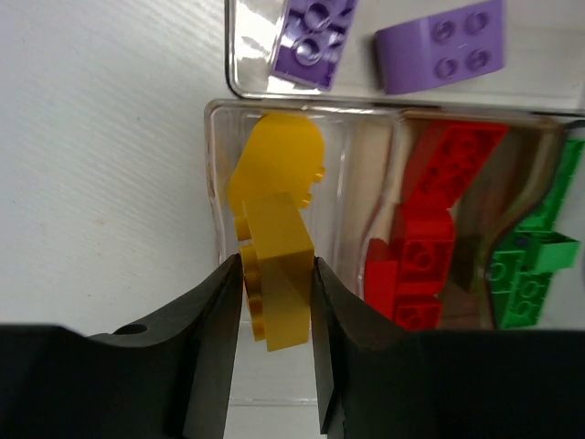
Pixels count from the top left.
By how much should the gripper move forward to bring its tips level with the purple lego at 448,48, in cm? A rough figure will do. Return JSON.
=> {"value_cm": 9}
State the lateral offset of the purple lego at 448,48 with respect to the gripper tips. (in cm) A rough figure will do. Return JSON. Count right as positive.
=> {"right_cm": 8}
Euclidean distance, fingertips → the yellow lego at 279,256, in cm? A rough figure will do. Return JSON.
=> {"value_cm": 2}
